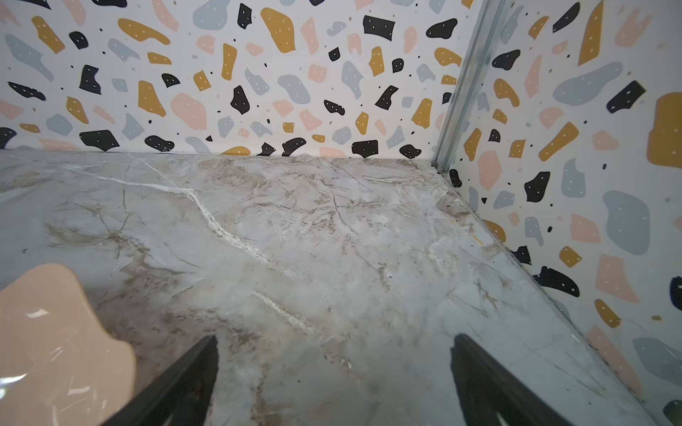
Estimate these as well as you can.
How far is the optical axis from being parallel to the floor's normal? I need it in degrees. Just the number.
53
